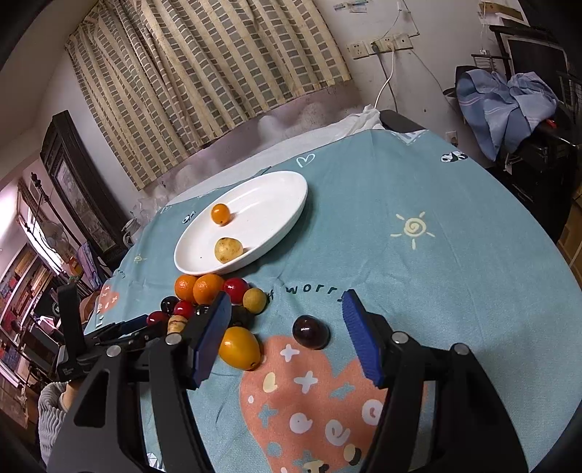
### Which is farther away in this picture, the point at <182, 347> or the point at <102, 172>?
point at <102, 172>

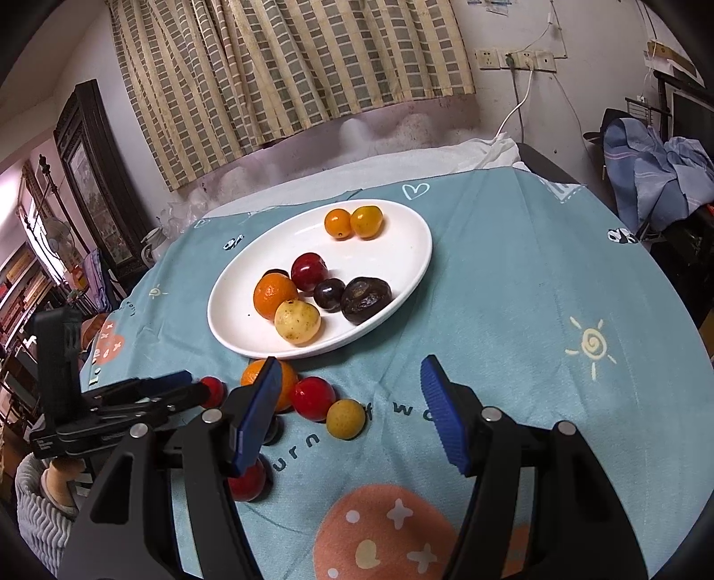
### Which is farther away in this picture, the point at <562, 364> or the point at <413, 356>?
point at <413, 356>

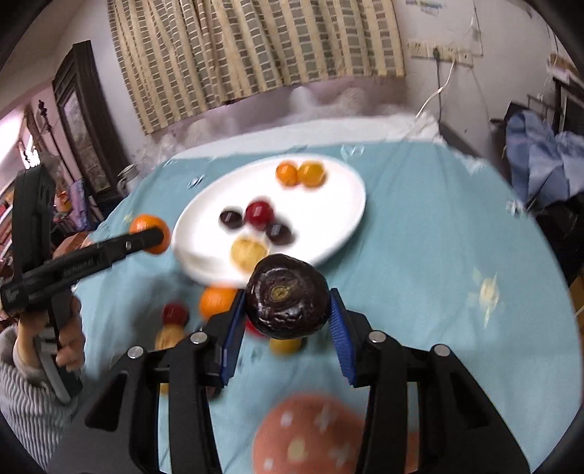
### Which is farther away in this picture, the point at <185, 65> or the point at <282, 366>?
point at <185, 65>

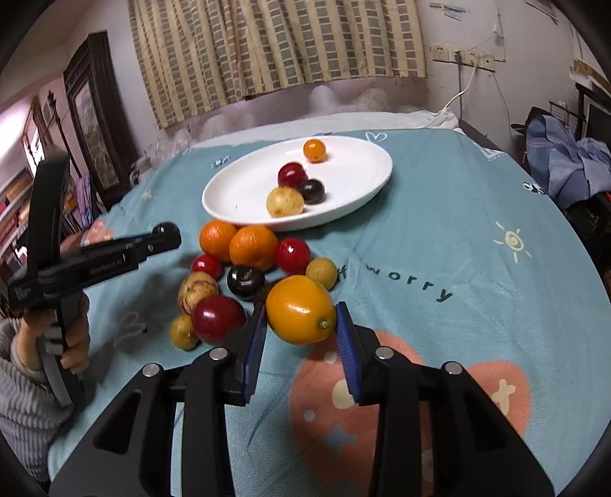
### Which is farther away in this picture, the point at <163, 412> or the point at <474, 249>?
point at <474, 249>

